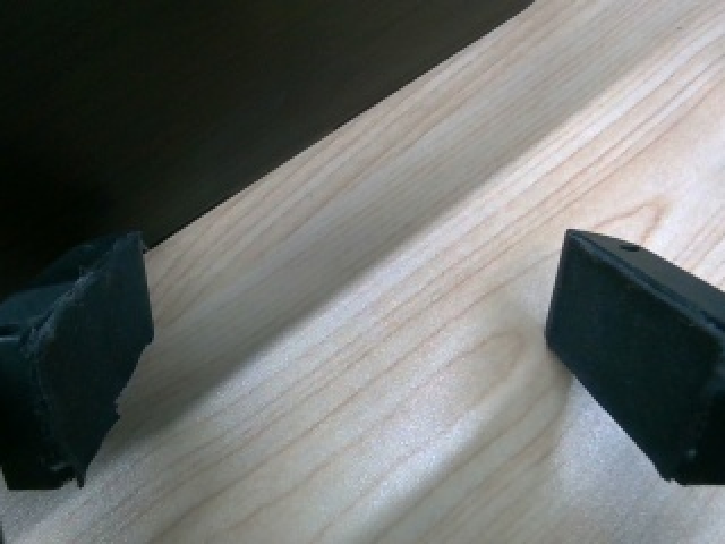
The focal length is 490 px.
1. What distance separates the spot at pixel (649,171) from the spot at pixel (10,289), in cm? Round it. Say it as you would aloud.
fourteen centimetres
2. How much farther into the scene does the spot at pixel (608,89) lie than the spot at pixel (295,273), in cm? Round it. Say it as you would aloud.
three centimetres
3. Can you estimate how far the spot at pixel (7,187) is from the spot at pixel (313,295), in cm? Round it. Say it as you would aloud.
six centimetres
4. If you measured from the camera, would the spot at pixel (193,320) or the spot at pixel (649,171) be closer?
the spot at pixel (193,320)
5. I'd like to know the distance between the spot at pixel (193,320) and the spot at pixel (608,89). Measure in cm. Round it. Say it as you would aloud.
twelve centimetres
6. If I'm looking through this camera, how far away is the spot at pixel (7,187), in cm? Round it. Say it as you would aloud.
seven centimetres
